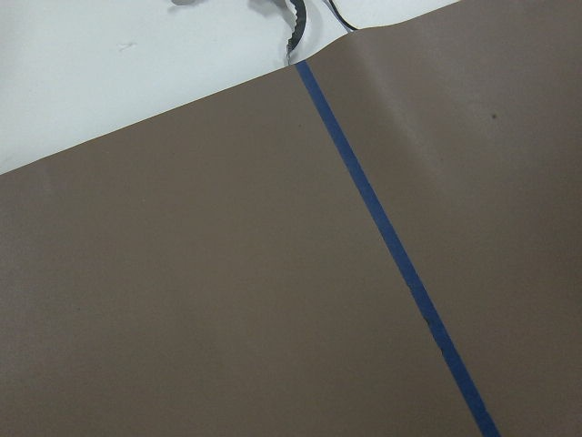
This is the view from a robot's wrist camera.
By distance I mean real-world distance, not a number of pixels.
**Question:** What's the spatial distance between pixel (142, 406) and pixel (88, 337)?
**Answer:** approximately 6.6 centimetres

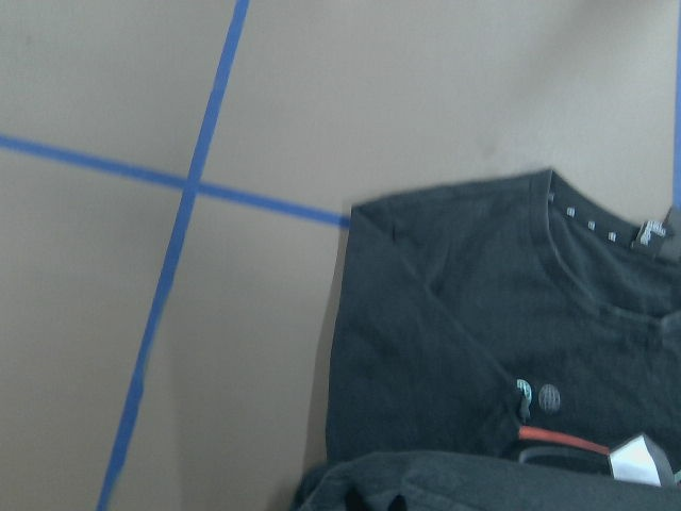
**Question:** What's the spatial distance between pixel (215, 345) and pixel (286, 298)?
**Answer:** approximately 6.0 centimetres

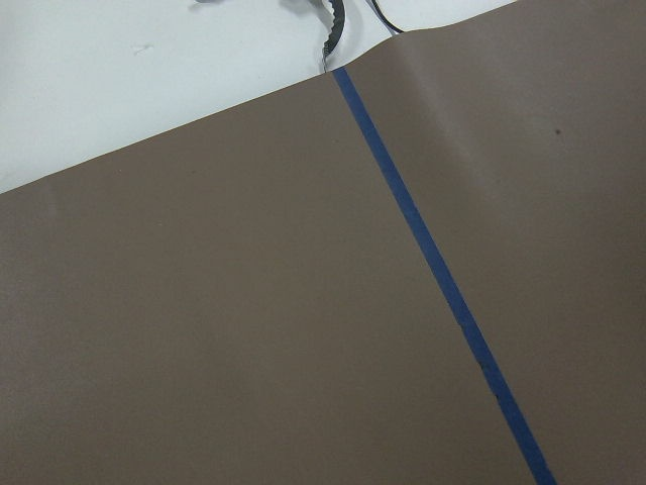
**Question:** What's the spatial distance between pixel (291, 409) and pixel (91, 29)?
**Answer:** approximately 48.9 centimetres

